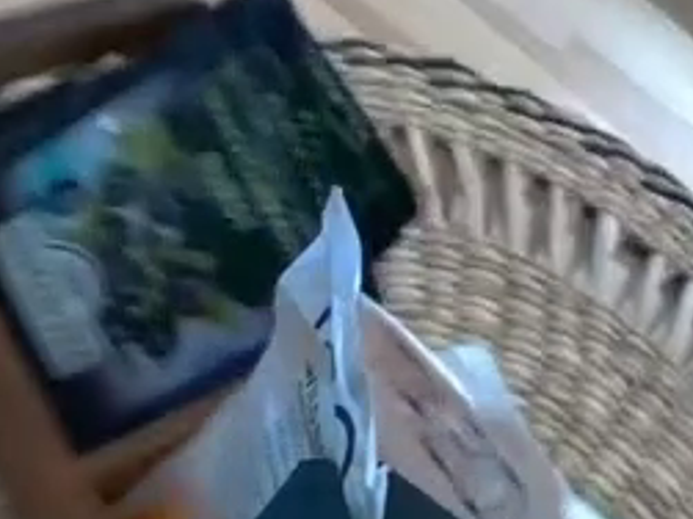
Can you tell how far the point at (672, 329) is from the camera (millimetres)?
Roughly 291mm.
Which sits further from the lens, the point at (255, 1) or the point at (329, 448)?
The point at (255, 1), I'd say.
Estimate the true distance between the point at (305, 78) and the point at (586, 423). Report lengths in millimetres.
approx 142mm
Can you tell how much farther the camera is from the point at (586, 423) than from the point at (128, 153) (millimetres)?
Estimated 89mm.
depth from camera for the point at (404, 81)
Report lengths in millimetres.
About 303mm from the camera.
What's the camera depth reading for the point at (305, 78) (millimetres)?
Depth: 176mm.
